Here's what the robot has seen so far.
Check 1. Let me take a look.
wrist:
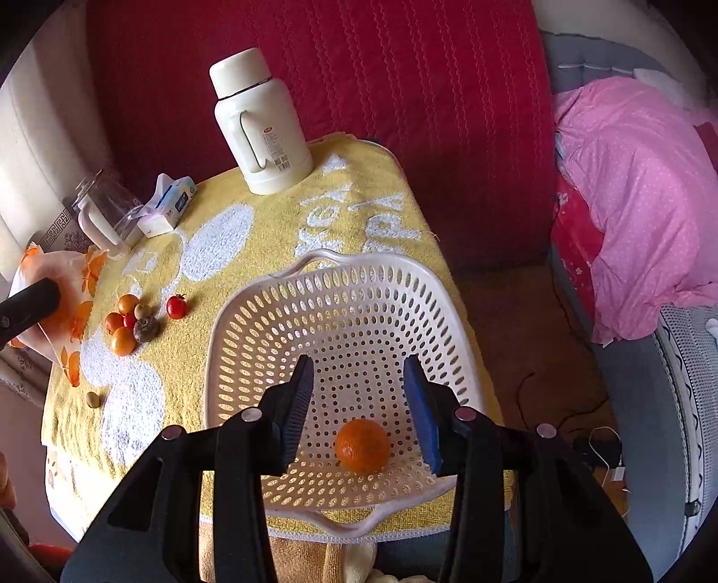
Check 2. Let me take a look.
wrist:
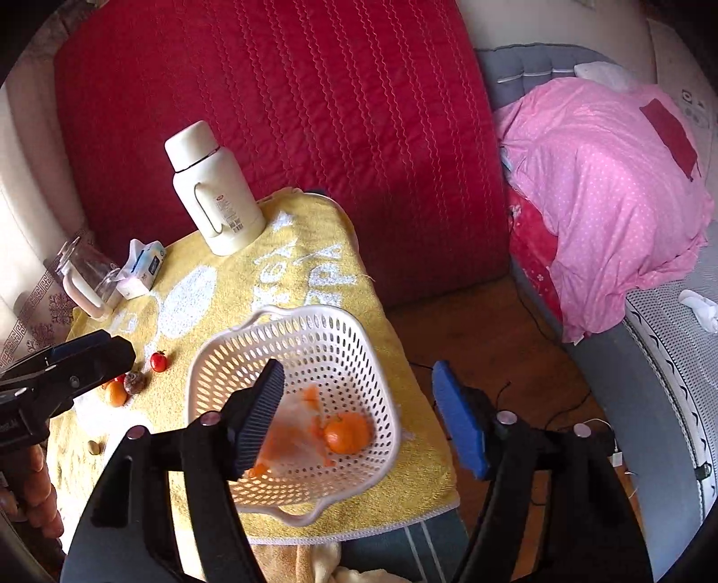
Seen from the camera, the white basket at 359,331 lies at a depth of 8.9 inches.
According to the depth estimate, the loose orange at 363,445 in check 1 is 6.2 inches from the camera.
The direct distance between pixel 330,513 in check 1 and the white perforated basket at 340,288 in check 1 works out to 7.0 inches.
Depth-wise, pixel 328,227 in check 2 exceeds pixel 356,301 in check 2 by 5.0 inches.
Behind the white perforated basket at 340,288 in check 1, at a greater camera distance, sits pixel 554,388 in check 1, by 21.0 inches.
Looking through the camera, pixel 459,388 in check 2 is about 3.6 inches away.
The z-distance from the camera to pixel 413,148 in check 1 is 31.8 inches.
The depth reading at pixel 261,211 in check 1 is 15.2 inches.
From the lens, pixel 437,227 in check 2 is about 40.0 inches away.
